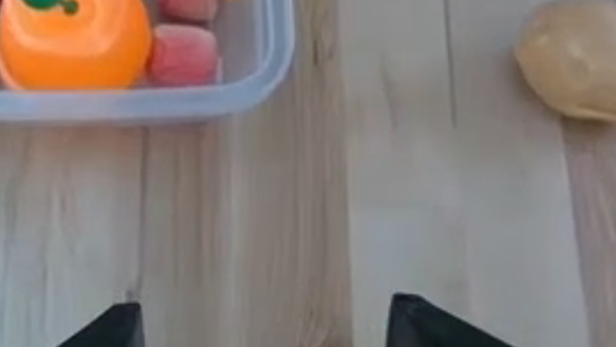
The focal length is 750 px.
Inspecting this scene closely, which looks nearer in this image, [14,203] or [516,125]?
[14,203]

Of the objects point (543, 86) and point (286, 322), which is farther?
point (543, 86)

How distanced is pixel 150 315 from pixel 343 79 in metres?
0.119

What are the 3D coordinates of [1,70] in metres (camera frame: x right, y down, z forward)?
(-0.100, -0.034, 0.233)

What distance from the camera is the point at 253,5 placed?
258mm

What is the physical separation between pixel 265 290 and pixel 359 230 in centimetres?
4.2

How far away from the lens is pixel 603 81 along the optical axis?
0.287m

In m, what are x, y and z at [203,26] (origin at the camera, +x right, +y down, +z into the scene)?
(-0.040, -0.056, 0.282)

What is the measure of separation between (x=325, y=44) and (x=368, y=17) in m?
0.023

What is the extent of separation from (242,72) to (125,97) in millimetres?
49

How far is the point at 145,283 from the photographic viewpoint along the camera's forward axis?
0.845ft

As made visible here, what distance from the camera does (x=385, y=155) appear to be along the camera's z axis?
293 millimetres

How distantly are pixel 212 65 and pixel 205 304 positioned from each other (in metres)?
0.085

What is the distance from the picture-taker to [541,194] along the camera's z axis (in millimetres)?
301

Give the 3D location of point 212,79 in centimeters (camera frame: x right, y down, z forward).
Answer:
(-3.5, -3.4, 26.6)

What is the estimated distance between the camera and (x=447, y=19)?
31.9cm

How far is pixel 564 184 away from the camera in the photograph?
30.5 centimetres

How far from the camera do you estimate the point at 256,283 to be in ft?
0.874

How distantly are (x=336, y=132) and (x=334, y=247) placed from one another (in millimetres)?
45

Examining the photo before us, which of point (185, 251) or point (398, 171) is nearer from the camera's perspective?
point (185, 251)

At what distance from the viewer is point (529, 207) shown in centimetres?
29.8
